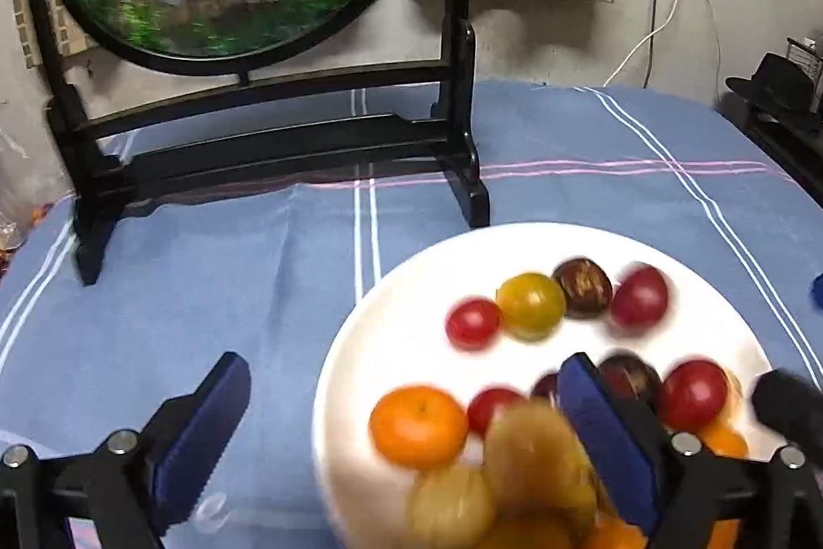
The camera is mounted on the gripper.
Identify the red plum and give its position relative to the camera as x, y, z in m, using the axes x right, y down, z forward. -> (0.129, 0.031, 0.204)
